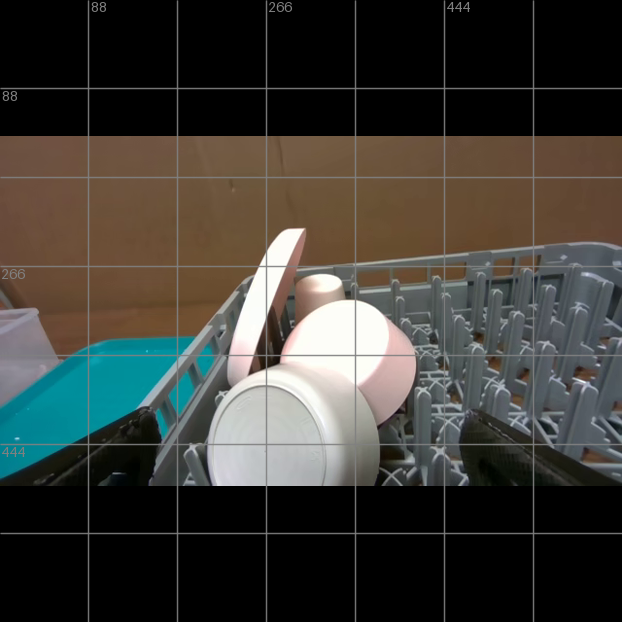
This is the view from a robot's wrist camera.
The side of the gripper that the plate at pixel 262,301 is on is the left.
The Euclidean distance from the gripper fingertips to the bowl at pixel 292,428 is 3.8in.
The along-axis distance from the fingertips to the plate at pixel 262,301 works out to 6.4in.
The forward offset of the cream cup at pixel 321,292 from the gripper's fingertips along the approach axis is 10.3in.
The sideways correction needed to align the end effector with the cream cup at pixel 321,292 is 0.5in to the right.
